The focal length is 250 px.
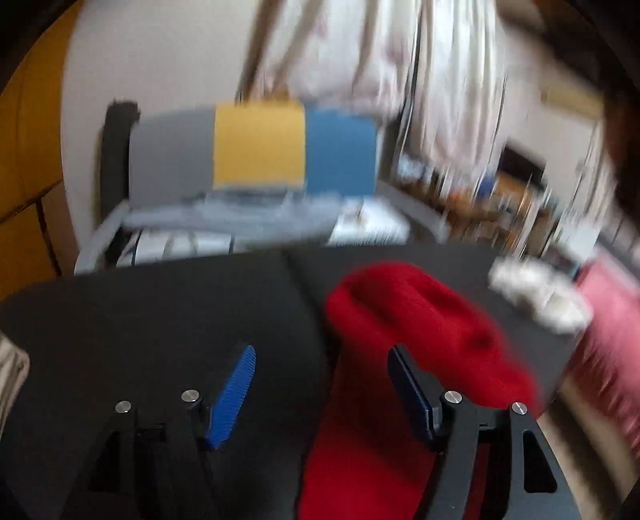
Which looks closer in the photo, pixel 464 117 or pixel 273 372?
pixel 273 372

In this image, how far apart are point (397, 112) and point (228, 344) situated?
1378 millimetres

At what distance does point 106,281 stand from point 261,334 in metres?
0.397

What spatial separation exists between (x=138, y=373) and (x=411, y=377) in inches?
14.15

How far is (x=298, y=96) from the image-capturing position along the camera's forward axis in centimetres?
89.4

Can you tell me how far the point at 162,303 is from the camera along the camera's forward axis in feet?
1.255

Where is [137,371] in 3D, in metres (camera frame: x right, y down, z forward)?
(-0.262, 0.134, 0.268)

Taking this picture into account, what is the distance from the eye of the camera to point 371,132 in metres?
1.029

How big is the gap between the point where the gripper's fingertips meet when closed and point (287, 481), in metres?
0.199

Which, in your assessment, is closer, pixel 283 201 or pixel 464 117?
pixel 283 201

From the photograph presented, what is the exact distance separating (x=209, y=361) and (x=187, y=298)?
0.149 m

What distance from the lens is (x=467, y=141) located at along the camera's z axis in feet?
4.256

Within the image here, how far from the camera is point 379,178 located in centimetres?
139.1

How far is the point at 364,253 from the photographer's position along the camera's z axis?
0.604 metres

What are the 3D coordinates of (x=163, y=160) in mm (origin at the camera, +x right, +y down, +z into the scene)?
(-597, -458, 731)

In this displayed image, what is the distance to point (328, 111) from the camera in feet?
2.998

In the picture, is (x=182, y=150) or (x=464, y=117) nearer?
(x=182, y=150)

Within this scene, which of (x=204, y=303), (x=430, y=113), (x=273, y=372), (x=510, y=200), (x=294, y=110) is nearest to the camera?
(x=273, y=372)

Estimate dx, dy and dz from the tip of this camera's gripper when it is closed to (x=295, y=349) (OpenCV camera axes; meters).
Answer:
(-0.034, 0.069, 0.223)

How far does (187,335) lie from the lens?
1.117 ft

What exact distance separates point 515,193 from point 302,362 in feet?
7.713

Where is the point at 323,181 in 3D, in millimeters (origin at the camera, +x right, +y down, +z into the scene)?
(20, -426, 1019)

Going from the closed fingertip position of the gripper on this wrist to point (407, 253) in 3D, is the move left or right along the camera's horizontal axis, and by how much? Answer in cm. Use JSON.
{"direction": "right", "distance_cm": 23.8}

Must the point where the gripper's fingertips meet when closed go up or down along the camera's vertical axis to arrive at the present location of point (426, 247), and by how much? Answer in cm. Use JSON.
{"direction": "up", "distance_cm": 13.1}

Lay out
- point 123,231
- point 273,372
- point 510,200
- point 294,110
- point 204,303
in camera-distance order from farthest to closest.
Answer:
point 510,200
point 294,110
point 123,231
point 204,303
point 273,372

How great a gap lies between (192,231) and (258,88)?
72.7cm

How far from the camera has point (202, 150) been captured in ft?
2.557
